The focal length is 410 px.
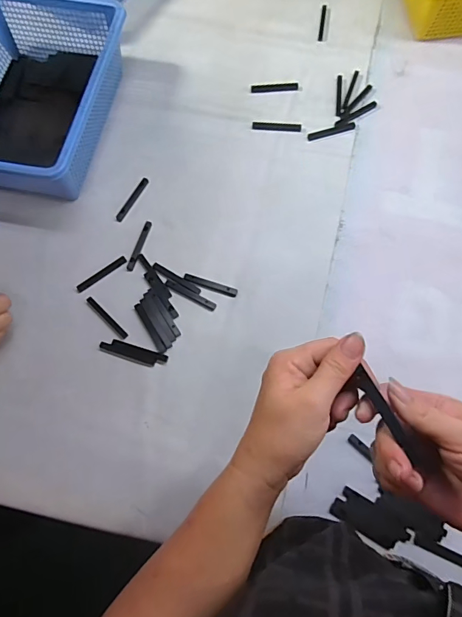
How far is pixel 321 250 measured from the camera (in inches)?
22.71

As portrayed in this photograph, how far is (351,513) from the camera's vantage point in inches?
18.37

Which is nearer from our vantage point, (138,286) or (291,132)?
(138,286)

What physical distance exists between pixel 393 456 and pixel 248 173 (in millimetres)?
477

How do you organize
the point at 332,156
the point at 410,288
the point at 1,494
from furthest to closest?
the point at 332,156 > the point at 410,288 > the point at 1,494

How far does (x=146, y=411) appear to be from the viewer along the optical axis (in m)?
0.511

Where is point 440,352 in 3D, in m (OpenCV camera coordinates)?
(0.270, 0.056, 0.530)

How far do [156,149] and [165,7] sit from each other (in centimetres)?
32.3

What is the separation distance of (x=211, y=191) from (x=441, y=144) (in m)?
0.362

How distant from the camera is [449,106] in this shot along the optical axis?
2.152 ft

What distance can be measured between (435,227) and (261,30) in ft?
1.508

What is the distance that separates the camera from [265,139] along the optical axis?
0.637 meters

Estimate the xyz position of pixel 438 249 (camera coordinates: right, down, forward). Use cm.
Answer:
(29.2, -8.2, 57.8)

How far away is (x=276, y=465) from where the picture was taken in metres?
0.266

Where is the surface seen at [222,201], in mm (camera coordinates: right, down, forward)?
(-13, -158, 606)

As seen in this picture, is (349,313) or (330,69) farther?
(330,69)

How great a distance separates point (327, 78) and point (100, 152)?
1.256 ft

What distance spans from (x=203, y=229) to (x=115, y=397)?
260mm

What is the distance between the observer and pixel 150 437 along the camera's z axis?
1.642 feet

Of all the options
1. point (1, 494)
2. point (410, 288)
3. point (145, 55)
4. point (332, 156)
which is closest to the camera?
point (1, 494)

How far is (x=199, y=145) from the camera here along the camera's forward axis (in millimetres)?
633

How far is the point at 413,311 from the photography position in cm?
54.7

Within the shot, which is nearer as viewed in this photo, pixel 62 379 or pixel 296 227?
pixel 62 379
